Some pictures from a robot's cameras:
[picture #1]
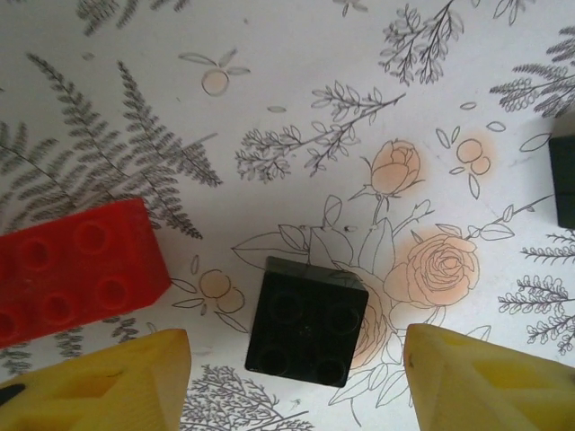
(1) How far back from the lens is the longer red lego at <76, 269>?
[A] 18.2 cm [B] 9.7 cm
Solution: [B] 9.7 cm
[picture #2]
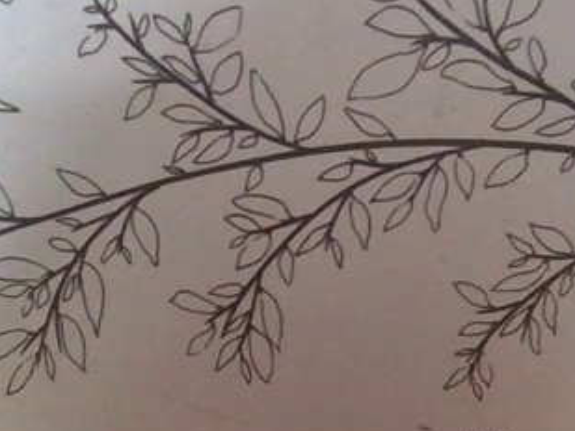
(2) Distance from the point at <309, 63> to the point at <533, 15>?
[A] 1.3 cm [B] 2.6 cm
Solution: [B] 2.6 cm
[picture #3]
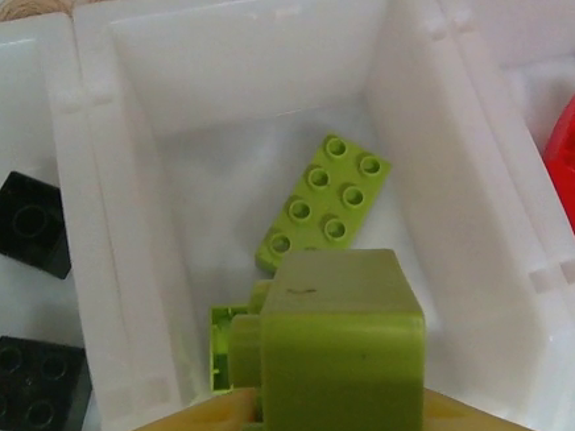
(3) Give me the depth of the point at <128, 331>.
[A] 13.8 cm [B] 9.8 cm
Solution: [A] 13.8 cm
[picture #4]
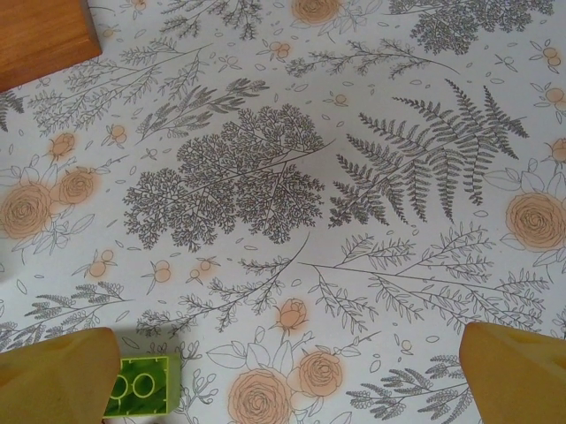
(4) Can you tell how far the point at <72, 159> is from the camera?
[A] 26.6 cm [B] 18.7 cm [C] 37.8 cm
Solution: [A] 26.6 cm
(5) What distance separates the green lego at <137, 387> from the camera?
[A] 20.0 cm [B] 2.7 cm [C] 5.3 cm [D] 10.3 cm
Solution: [A] 20.0 cm
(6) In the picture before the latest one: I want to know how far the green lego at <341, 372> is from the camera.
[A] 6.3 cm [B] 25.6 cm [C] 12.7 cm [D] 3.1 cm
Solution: [A] 6.3 cm
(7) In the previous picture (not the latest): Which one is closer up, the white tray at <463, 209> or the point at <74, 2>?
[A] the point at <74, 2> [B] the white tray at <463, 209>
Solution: [B] the white tray at <463, 209>
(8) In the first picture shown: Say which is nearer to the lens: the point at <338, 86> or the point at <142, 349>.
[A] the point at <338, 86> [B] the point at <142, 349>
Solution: [B] the point at <142, 349>
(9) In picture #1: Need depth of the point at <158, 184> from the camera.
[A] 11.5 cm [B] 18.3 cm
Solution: [A] 11.5 cm
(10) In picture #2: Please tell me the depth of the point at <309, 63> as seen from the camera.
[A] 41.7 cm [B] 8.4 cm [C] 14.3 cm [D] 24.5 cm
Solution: [B] 8.4 cm
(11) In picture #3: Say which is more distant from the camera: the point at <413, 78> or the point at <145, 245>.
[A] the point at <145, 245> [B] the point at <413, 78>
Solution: [B] the point at <413, 78>
